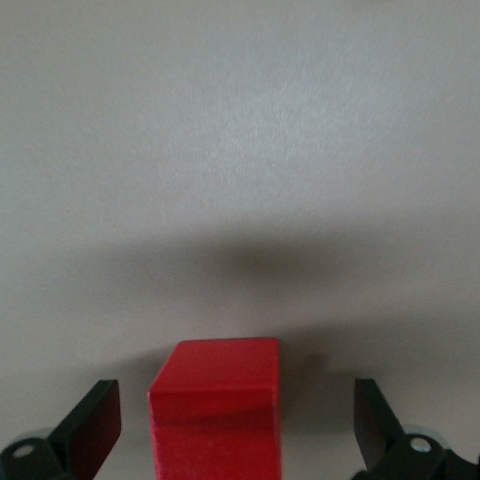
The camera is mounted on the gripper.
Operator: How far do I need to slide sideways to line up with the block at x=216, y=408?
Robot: Left 0.6 cm
